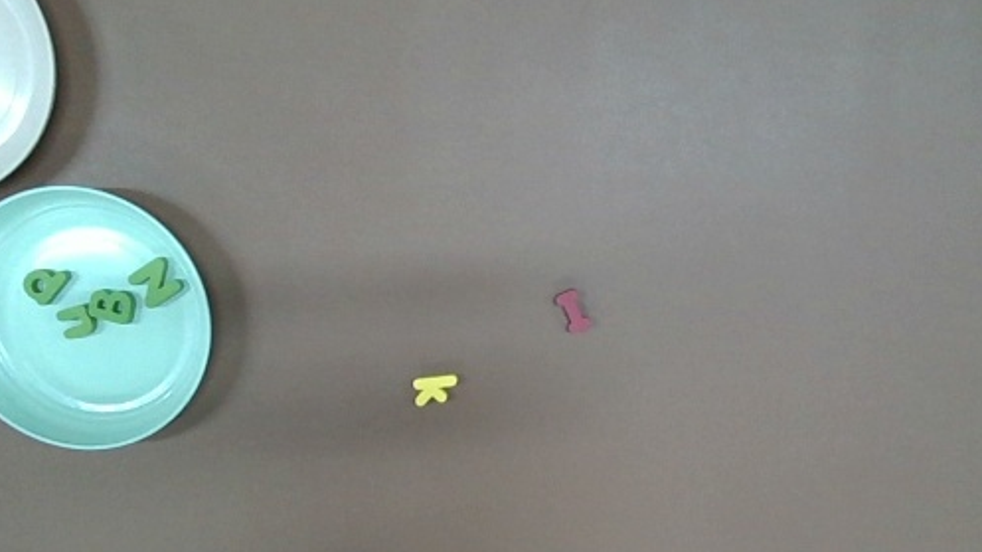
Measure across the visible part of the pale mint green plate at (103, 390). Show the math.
Real size ≈ 20.0 cm
Opposite edges: (77, 188), (77, 448)
Size in pixels = 448 − 188 = 260 px
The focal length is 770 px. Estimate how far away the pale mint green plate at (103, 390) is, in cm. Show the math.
Depth = focal length × real size / size in pixels = 770 × 20.0 / 260 = 59.2 cm
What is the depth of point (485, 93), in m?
0.565
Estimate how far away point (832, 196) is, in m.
0.579
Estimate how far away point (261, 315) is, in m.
0.593
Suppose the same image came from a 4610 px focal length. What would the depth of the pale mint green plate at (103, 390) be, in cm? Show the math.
Depth = focal length × real size / size in pixels = 4610 × 20.0 / 260 = 354.6 cm
